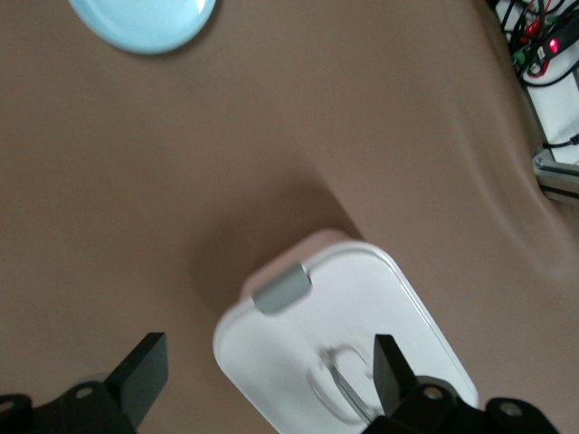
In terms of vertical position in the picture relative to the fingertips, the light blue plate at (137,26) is further up.
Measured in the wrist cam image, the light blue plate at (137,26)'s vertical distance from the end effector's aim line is 278 mm up.
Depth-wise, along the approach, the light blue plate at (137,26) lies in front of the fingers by 291 mm.
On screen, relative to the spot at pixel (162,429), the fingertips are higher.
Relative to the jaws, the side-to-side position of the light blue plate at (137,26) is 181 mm left.
